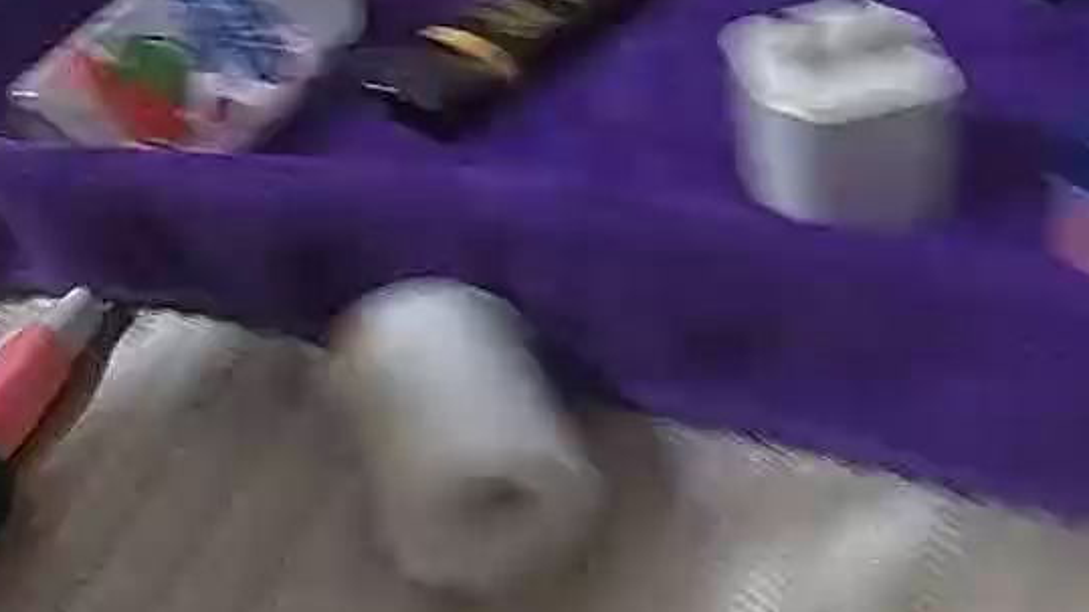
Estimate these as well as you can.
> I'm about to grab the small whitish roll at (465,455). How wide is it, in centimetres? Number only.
2.9
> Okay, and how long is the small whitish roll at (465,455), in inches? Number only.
1.8
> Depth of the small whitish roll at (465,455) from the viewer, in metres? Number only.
0.152
